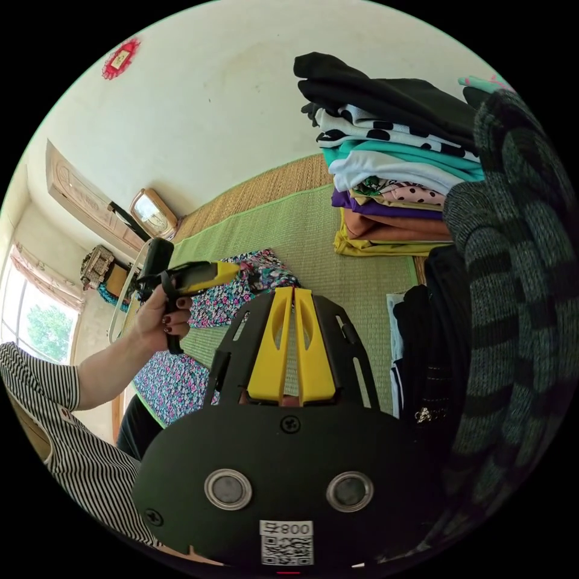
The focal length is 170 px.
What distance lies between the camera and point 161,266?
0.211 metres

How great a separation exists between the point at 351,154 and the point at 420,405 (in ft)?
0.750

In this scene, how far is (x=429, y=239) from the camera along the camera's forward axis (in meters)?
0.195

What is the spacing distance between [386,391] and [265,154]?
778 millimetres

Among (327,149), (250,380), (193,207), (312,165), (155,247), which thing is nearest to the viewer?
(250,380)

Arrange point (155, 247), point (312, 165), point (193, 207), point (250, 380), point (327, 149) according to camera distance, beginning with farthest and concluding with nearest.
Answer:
point (193, 207), point (312, 165), point (155, 247), point (327, 149), point (250, 380)

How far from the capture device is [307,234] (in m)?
0.356

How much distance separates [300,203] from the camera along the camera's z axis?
16.21 inches

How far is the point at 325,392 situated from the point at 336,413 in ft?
0.041

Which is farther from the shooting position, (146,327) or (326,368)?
(146,327)

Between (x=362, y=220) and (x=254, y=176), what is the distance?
0.633 meters

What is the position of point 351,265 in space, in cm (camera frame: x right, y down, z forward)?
(10.4, -5.2, 28.3)

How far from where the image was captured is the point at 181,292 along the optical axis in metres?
0.184

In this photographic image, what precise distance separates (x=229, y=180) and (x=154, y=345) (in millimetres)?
737

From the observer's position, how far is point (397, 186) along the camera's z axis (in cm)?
14.4

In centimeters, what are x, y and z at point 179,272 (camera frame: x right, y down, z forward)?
(-13.9, -2.7, 18.2)

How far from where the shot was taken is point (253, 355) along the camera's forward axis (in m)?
0.072

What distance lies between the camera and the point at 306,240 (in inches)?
13.77

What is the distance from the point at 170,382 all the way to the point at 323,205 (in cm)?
62.6

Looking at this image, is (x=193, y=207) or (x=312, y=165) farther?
(x=193, y=207)

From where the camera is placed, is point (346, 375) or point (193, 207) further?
point (193, 207)

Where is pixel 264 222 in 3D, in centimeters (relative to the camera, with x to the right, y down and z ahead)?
(-7.6, -20.0, 44.6)

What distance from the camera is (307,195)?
1.362 ft
